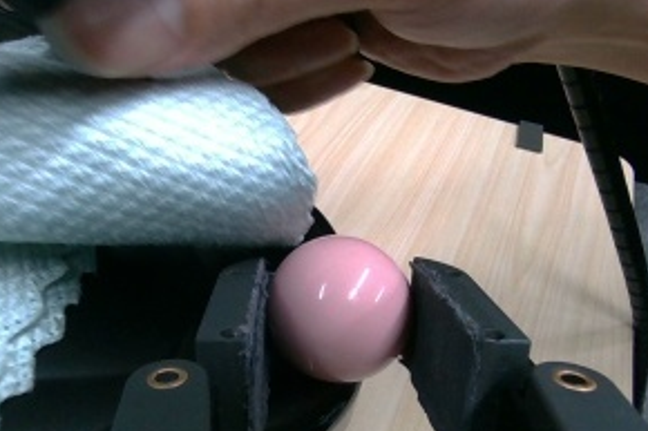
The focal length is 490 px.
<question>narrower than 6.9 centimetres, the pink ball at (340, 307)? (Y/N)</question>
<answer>Y</answer>
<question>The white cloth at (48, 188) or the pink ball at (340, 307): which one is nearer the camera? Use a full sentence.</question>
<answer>Depth-wise, of the white cloth at (48, 188) and the pink ball at (340, 307), the nearer is the white cloth.</answer>
